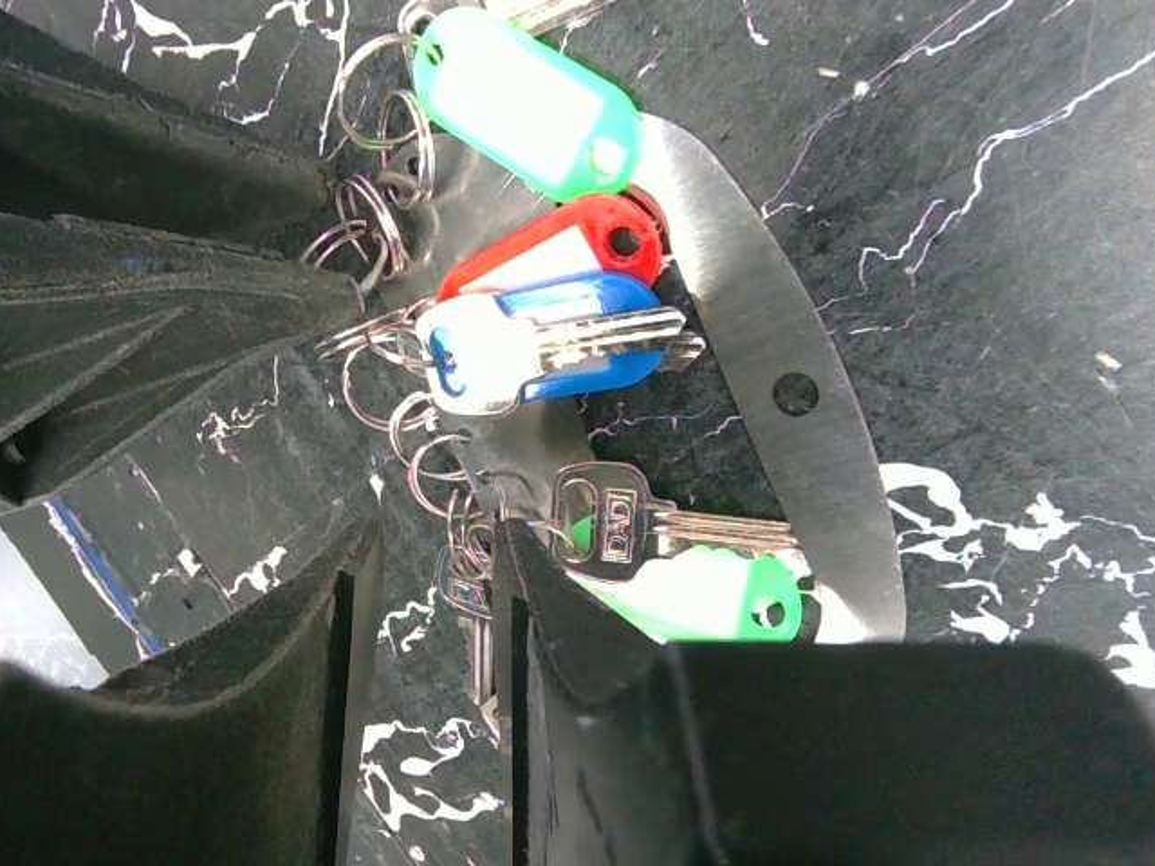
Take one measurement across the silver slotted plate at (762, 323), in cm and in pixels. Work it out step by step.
True size ~ 1.9 cm
Endpoints: (733, 394), (834, 350)
Size in the image = sqrt((834 - 733)**2 + (394 - 350)**2) = 110 px
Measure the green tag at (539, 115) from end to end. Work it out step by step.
True size ~ 4.8 cm
Endpoints: (422, 46), (633, 171)
Size in the image = sqrt((633 - 422)**2 + (171 - 46)**2) = 245 px
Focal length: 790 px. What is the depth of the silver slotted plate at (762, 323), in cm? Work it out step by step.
Distance = focal length * true size / size in the image = 790 * 1.9 / 110 = 13.6 cm
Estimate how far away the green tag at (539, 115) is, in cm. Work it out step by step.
Distance = focal length * true size / size in the image = 790 * 4.8 / 245 = 15.5 cm
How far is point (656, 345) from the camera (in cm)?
14.2
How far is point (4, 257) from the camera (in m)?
0.111
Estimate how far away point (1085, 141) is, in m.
0.106
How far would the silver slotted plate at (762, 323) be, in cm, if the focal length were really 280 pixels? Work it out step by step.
Distance = focal length * true size / size in the image = 280 * 1.9 / 110 = 4.8 cm
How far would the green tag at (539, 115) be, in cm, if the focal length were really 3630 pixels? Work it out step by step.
Distance = focal length * true size / size in the image = 3630 * 4.8 / 245 = 71.1 cm
